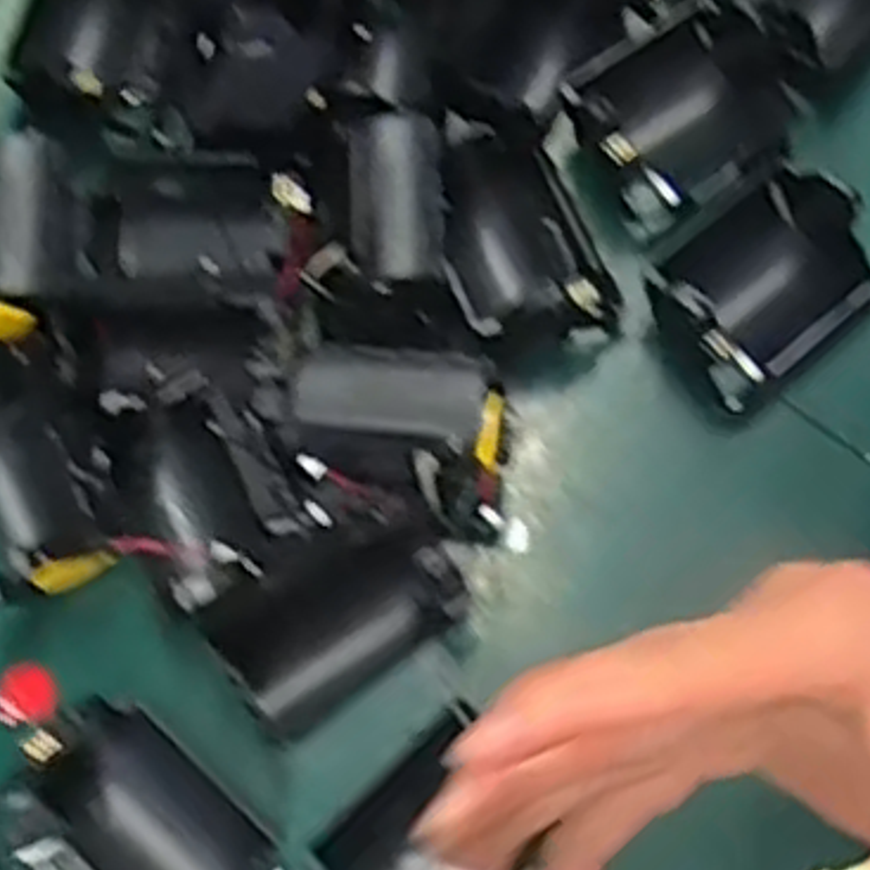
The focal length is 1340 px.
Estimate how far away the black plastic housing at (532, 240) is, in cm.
44.8
